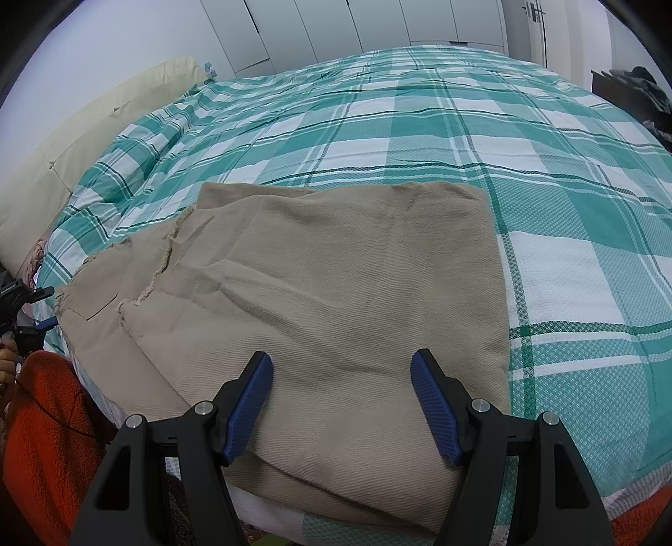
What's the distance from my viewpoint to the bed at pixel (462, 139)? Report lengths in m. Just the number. 0.243
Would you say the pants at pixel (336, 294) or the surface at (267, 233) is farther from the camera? surface at (267, 233)
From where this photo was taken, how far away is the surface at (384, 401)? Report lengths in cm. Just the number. 10.4
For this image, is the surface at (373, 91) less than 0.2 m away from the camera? no
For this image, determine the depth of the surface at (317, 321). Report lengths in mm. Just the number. 132
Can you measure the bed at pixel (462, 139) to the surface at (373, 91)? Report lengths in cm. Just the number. 29.0
